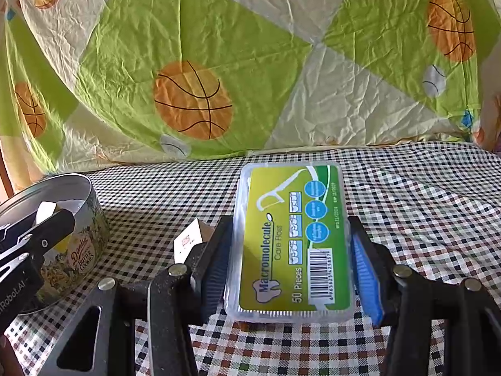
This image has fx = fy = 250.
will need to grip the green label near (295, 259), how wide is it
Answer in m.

0.041 m

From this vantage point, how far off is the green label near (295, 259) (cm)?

9.2 cm

